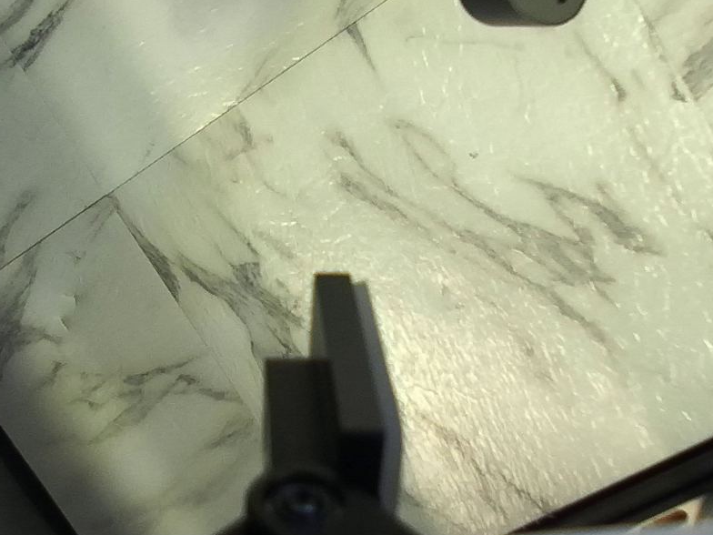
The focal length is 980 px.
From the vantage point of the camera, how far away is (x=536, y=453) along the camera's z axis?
602 millimetres

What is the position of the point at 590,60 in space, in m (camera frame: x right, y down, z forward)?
(0.123, -0.110, 0.553)

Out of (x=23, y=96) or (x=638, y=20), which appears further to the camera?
(x=23, y=96)

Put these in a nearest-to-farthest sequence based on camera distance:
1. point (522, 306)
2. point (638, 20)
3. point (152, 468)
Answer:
point (638, 20)
point (522, 306)
point (152, 468)

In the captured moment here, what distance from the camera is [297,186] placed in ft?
1.913

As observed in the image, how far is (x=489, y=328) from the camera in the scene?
589 mm

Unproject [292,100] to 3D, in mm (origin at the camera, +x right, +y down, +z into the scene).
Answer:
(-38, -96, 572)

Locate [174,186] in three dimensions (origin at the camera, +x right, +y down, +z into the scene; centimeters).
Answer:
(-11.1, -4.9, 59.0)

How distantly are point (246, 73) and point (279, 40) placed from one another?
0.027m

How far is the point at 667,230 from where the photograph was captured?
0.568 metres

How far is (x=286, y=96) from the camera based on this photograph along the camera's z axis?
572mm

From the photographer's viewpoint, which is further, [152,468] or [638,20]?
[152,468]

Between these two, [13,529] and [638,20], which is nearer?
[638,20]

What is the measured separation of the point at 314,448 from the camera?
0.117 metres

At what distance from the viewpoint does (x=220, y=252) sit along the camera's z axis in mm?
596

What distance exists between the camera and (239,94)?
574 mm

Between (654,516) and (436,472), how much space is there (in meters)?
0.126

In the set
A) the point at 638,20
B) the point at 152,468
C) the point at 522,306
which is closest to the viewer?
the point at 638,20

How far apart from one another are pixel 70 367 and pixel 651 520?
14.40 inches

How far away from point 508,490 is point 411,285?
14.1 cm

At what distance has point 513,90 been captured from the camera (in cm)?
56.0

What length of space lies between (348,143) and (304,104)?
0.112 feet

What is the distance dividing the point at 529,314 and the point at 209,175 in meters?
0.204
